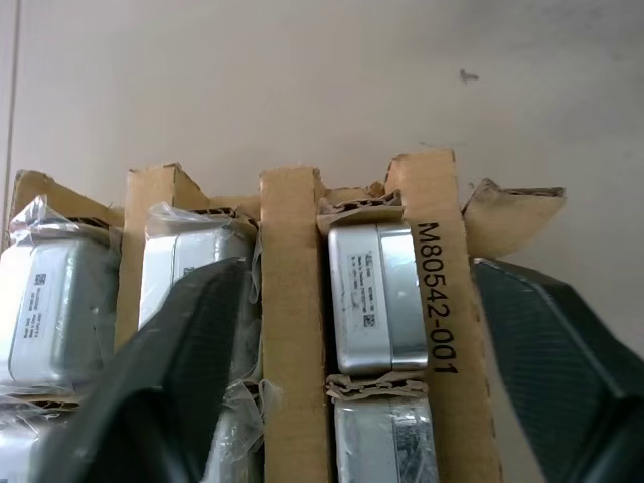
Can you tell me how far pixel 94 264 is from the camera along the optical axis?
0.115 m

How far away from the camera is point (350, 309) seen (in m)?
0.103

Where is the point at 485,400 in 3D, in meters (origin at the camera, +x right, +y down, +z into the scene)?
(0.043, 0.042, 0.103)

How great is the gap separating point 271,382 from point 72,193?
0.302ft

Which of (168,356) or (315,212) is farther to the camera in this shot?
(315,212)

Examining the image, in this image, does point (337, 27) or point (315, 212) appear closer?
point (315, 212)

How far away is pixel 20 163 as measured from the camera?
16.4cm

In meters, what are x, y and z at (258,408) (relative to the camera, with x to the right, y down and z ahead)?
(-0.017, 0.045, 0.106)

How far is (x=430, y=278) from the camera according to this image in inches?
4.57

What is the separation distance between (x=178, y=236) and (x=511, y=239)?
10.3 cm

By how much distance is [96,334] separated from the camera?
112mm

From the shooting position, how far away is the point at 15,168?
163 millimetres

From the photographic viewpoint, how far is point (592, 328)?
0.067 metres

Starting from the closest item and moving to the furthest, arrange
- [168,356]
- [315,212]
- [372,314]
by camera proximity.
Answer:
[168,356], [372,314], [315,212]

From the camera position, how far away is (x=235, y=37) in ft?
0.581

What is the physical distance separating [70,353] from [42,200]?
0.045 meters

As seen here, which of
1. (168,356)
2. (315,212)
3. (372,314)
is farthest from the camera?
(315,212)

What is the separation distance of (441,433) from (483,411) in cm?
1.3

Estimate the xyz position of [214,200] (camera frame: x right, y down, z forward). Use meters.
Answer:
(-0.041, -0.016, 0.150)

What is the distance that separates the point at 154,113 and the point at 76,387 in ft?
0.374

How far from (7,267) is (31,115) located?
0.095 m

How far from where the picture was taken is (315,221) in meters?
0.123
